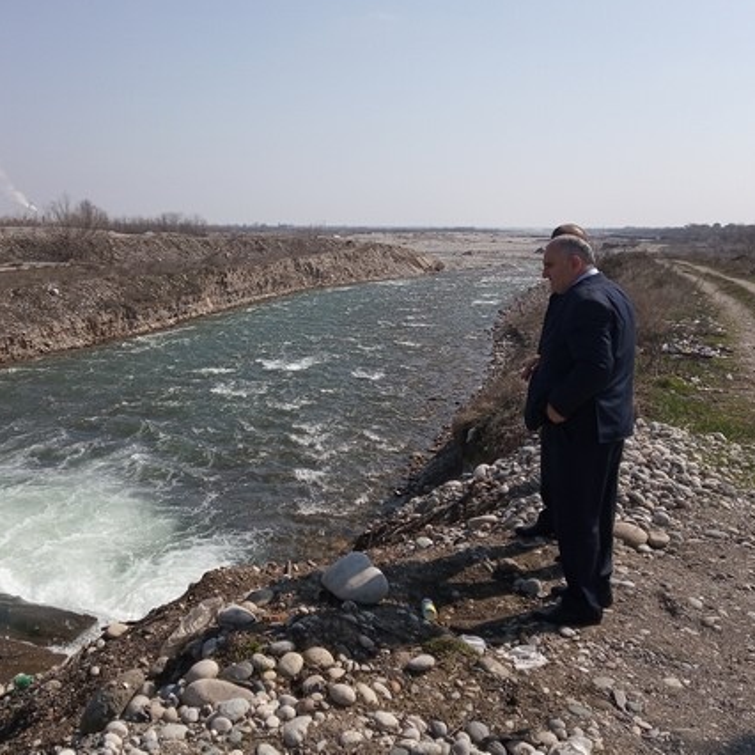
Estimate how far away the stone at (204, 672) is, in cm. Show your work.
Opposite edges: (184, 677), (220, 669)
True size ≈ 23.8 cm
Apparent size = √((220 - 184)² + (677 - 669)²) = 37 px
Focal length ≈ 690 px
Depth = focal length × true size / apparent size = 690 × 23.8 / 37 = 443.8 cm
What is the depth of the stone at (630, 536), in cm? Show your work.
Opposite edges: (614, 526), (647, 541)
True size ≈ 34.3 cm
Apparent size = √((647 - 614)² + (541 - 526)²) = 36 px
Depth = focal length × true size / apparent size = 690 × 34.3 / 36 = 657.4 cm
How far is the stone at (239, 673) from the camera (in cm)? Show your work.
Opposite edges: (221, 676), (253, 668)
True size ≈ 21.5 cm
Apparent size = √((253 - 221)² + (676 - 668)²) = 33 px
Depth = focal length × true size / apparent size = 690 × 21.5 / 33 = 449.5 cm
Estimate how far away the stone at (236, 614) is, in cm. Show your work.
Opposite edges: (215, 617), (257, 617)
True size ≈ 30.5 cm
Apparent size = 257 - 215 = 42 px
Depth = focal length × true size / apparent size = 690 × 30.5 / 42 = 501.1 cm
